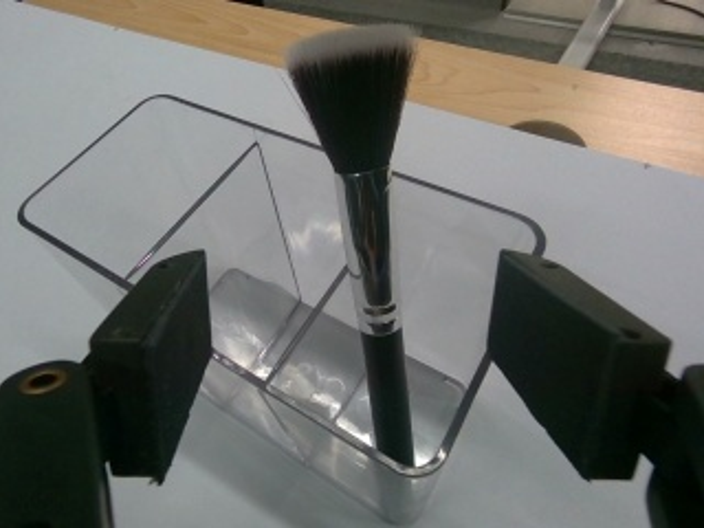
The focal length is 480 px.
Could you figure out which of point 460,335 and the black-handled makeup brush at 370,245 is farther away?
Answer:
The more distant is point 460,335.
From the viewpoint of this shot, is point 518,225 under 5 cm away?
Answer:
No
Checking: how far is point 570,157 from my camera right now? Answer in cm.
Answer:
It's 26.1 cm away.
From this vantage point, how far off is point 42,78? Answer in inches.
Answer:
13.7 in, roughly.
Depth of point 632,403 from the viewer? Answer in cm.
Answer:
Roughly 7.1 cm.
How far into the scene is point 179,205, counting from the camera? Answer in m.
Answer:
The camera is 0.178 m from point 179,205.
